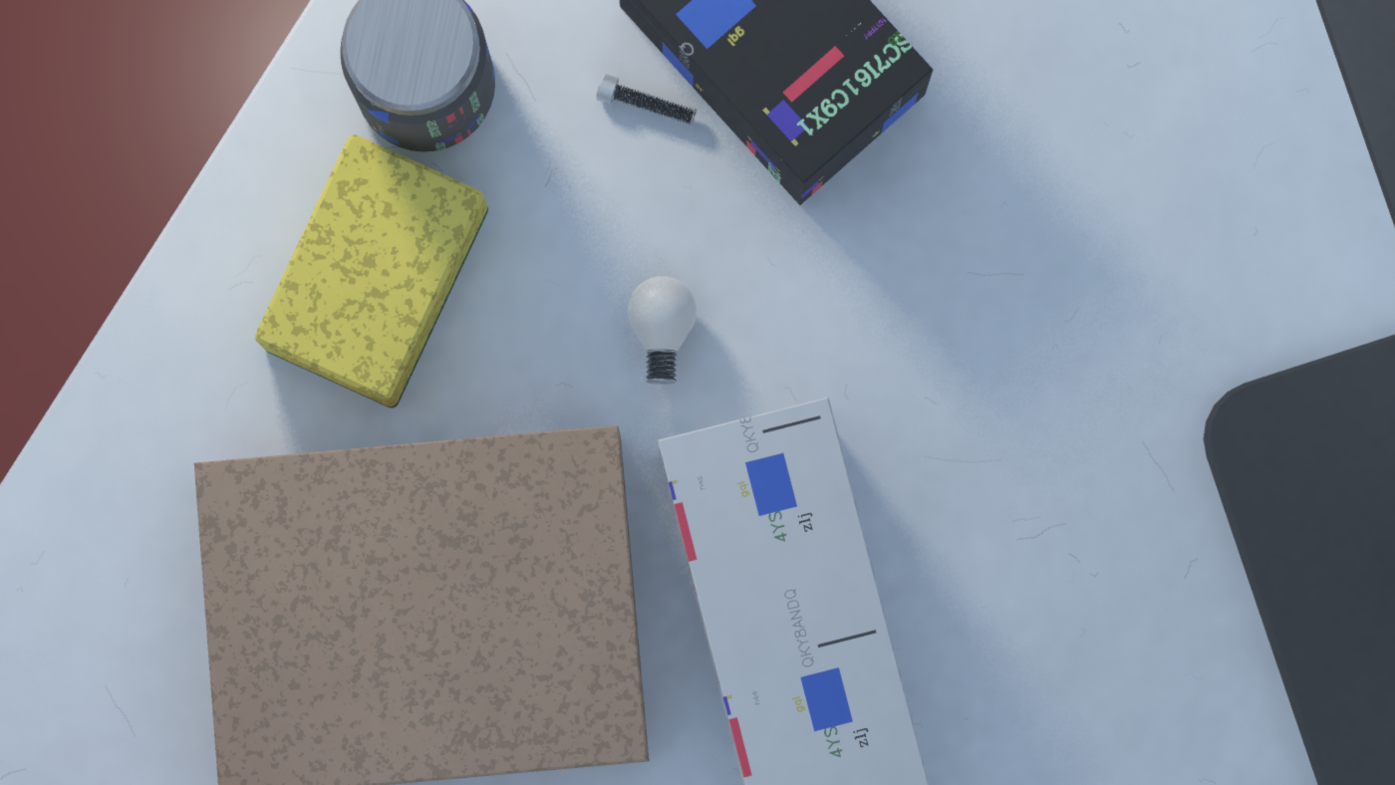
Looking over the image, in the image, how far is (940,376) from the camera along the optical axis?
1.63 meters

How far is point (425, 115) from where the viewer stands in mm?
1568

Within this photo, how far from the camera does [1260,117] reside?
5.402 feet

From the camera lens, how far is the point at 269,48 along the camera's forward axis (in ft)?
8.00

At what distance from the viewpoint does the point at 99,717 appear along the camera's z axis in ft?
5.31

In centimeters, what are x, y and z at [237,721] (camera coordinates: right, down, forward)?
(-19.5, 14.0, 156.7)

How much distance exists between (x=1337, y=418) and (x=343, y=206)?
445 millimetres

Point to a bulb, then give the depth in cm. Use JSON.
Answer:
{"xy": [662, 323], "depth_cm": 160.8}

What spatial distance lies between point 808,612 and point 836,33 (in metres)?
0.25

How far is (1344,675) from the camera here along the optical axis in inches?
63.38

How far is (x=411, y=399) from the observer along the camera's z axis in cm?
163.3

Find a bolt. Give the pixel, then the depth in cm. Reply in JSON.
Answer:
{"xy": [642, 100], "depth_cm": 163.9}

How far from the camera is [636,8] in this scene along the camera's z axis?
161.2cm

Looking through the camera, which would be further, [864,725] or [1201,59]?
[1201,59]

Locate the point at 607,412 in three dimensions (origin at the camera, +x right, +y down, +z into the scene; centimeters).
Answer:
(-4.0, 0.9, 163.3)

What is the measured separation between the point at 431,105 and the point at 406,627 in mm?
222

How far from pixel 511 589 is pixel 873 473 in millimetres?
173
